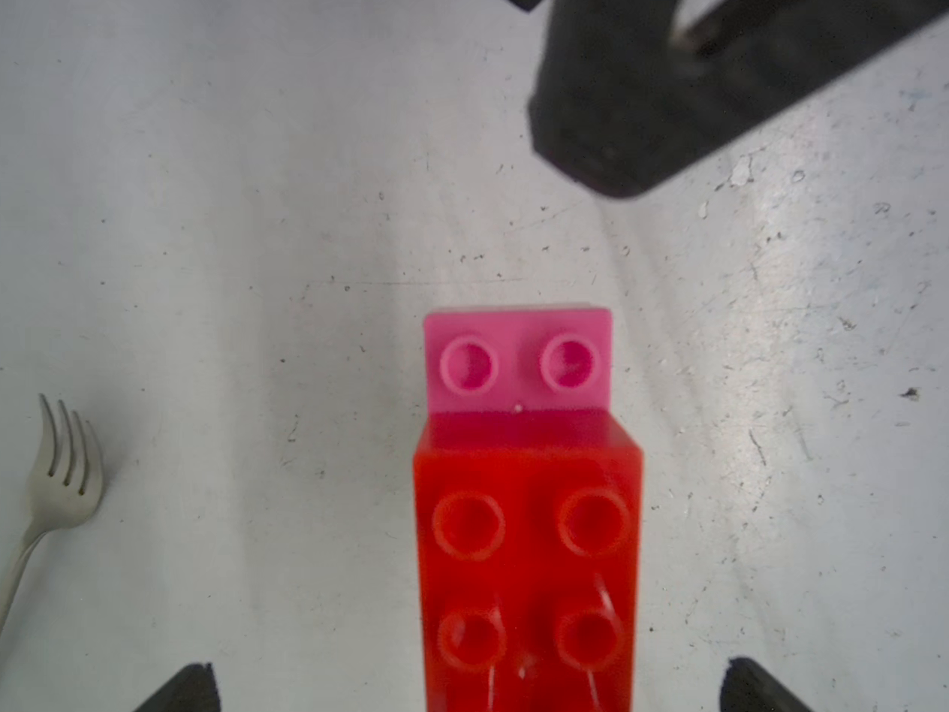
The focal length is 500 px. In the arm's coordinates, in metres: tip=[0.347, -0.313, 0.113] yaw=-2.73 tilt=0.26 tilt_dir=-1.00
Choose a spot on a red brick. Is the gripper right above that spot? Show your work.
Red brick: pixel (528, 604)
Going straight down, the gripper lands at: (459, 681)
Gap right in the picture ≈ 0.011 m
Gap up in the picture ≈ 0.026 m
Picture right, in the arm's axes = (cos(yaw), sin(yaw)) = (cos(-2.73), sin(-2.73)) = (-0.916, -0.400)
Picture up, in the arm's axes = (-sin(yaw), cos(yaw)) = (0.400, -0.916)
Move = gap right × picture right + gap up × picture up = 0.011 × (-0.916, -0.400) + 0.026 × (0.400, -0.916) = (0.000, -0.028) m
Goal = tip + move = (0.347, -0.313) + (0.000, -0.028) = (0.347, -0.341) m
Distance to move = √(0.000² + (-0.028)²) = 0.028 m
Lined up (within 0.02 m)? 0.028 ≥ 0.02, so no
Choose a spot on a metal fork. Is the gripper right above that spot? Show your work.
Metal fork: pixel (25, 559)
Going straight down, the gripper lands at: (459, 681)
Gap right in the picture ≈ -0.164 m
Gap up in the picture ≈ -0.025 m (measured in the arm's xy plane; from this camera angle, the point appears above the landing spot)
Picture right, in the arm's axes = (cos(yaw), sin(yaw)) = (cos(-2.73), sin(-2.73)) = (-0.916, -0.400)
Picture up, in the arm's axes = (-sin(yaw), cos(yaw)) = (0.400, -0.916)
Move = gap right × picture right + gap up × picture up = -0.164 × (-0.916, -0.400) + (-0.025) × (0.400, -0.916) = (0.140, 0.089) m
Goal = tip + move = (0.347, -0.313) + (0.140, 0.089) = (0.487, -0.224) m
Distance to move = √(0.140² + 0.089²) = 0.166 m
Lined up (within 0.02 m)? 0.166 ≥ 0.02, so no
